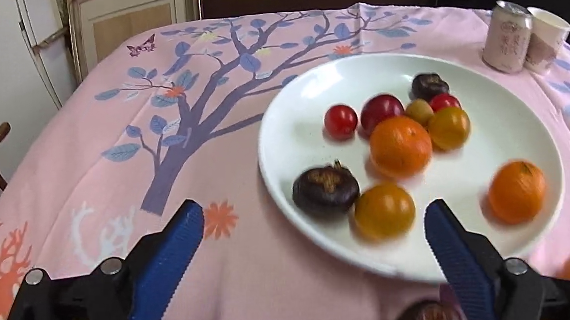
Placing a thin print of this photo face down on a lightbox and looking down through the paper, which side would the white plate at (506, 130) appear on: right or left?
(1) left (2) right

1

If the paper cup and the dark fruit at (327, 191) got mixed up and traded places, where would the dark fruit at (327, 191) sit relative to the paper cup afterward, left or right?
(1) left (2) right

2

A helper must lay a rope straight from the camera to one object. Which requires the longest rope, the dark fruit at (327, 191) or the paper cup?
(1) the paper cup (2) the dark fruit

1

If someone denied that the paper cup is nearer the camera than the dark fruit at (327, 191), would they be right or wrong?
(1) wrong (2) right

2

Sliding a ruler held flat across the picture from its top edge downward, which of the paper cup or the dark fruit at (327, 191) does the ruler reach first?
(1) the paper cup (2) the dark fruit

1

A caption banner slides in from one edge of the photo. From which edge, top or bottom, must it come to cover the paper cup before the dark fruit at (327, 191)?
(1) top (2) bottom

1

